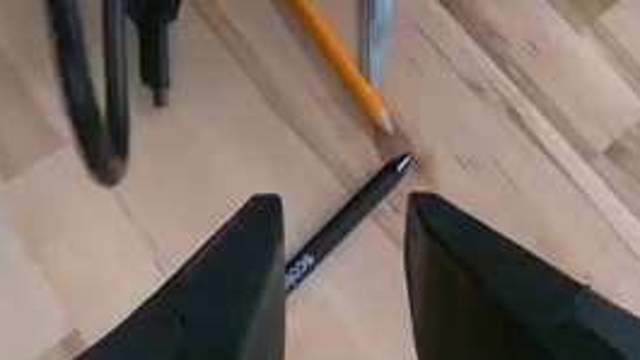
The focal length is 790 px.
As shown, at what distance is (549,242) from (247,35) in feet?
0.54

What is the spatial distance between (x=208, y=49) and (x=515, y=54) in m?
0.14

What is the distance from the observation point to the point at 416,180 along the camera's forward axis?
0.36m

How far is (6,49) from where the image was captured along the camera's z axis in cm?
35.3

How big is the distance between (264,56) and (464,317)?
292 millimetres

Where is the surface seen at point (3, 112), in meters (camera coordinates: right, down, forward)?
(-0.142, -0.030, 0.345)

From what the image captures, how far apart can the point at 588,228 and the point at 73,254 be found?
22.3 centimetres

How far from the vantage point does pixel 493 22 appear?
380 millimetres

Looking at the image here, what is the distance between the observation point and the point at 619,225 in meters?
0.36

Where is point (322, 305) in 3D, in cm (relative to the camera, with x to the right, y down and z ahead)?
(0.1, 5.1, 33.7)

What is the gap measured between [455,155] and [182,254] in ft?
0.42

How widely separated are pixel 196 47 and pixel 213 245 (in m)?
0.28

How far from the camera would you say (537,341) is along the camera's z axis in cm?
6.8

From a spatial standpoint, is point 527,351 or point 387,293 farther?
point 387,293

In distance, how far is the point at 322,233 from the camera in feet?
1.12

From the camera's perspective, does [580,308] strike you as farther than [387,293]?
No

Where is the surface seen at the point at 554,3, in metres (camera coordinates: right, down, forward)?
(0.115, -0.087, 0.386)

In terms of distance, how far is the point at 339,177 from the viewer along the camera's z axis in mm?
352

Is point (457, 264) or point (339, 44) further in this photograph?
point (339, 44)

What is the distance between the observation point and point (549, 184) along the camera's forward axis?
0.36 m

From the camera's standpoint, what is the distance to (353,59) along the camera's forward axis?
0.37 metres
